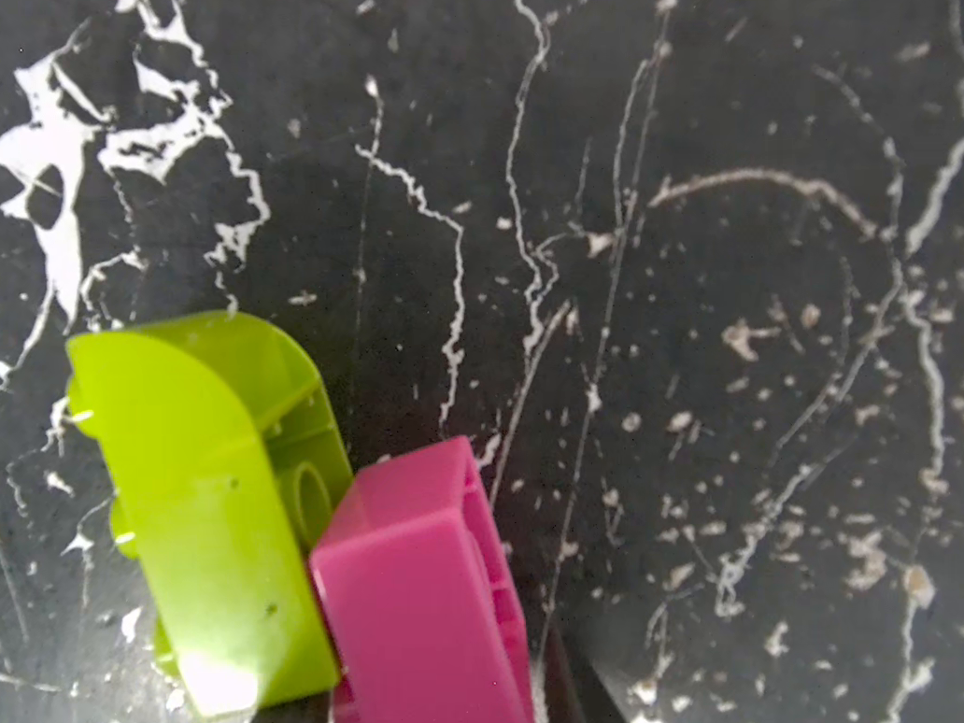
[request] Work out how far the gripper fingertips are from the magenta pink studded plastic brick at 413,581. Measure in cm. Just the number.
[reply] 3.4
